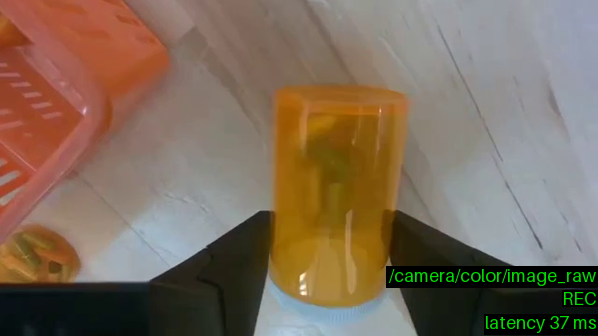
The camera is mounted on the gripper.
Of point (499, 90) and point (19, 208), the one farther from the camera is point (499, 90).
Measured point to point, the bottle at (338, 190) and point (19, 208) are 7.8 cm apart.
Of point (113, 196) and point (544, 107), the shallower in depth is point (544, 107).
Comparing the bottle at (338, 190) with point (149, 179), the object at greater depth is point (149, 179).
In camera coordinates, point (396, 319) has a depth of 15.0 cm.
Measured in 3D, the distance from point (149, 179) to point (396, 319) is 13.6 cm.
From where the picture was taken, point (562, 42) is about 9.2 cm away.
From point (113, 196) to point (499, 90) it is 16.2 cm.
